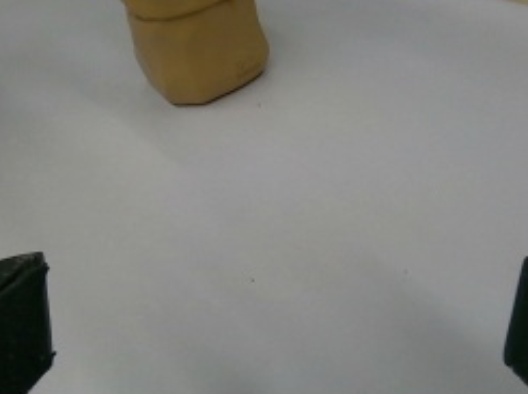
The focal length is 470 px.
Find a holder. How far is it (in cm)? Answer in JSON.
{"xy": [197, 41], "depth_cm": 26.2}
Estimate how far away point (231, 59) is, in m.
0.280
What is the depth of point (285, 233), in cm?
22.2
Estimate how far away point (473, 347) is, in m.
0.175
